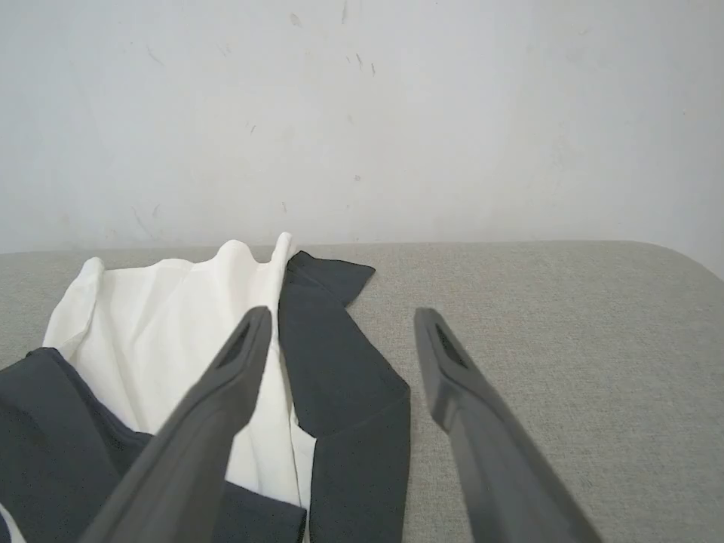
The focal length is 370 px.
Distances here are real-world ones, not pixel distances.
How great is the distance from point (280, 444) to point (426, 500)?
3.79 inches

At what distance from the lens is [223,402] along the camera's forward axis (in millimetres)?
77

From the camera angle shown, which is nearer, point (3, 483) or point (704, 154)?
point (3, 483)

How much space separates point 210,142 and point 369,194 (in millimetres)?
262

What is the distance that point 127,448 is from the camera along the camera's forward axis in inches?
9.24

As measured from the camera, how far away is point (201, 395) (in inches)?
3.00

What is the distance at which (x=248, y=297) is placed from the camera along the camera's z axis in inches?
14.65

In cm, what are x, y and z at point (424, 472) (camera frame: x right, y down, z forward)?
(4.0, 12.8, 23.8)

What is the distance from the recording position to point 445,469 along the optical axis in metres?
0.239

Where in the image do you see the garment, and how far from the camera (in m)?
(166, 325), 0.339 m

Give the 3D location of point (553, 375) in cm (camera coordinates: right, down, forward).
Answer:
(15.1, 8.3, 29.9)

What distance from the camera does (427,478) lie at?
23.5 centimetres

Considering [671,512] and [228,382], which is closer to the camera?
[228,382]

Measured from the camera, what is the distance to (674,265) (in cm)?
45.3

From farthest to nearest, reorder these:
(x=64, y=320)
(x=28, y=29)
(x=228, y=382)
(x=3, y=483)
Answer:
(x=28, y=29) → (x=64, y=320) → (x=3, y=483) → (x=228, y=382)

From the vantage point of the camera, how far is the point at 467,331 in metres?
0.341

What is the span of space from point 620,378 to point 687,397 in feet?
0.156

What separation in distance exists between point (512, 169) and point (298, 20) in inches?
14.84
